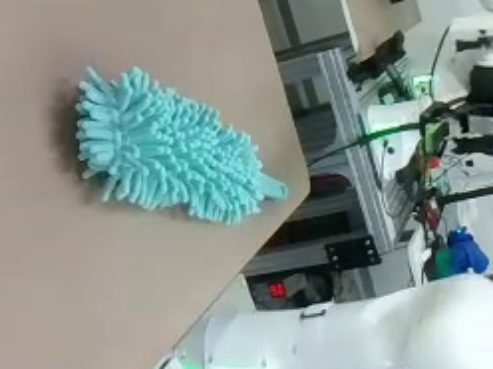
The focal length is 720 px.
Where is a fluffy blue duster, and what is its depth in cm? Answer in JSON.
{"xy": [160, 147], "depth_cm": 62.3}
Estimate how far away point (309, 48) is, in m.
1.914
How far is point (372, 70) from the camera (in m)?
1.923
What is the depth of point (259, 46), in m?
0.979
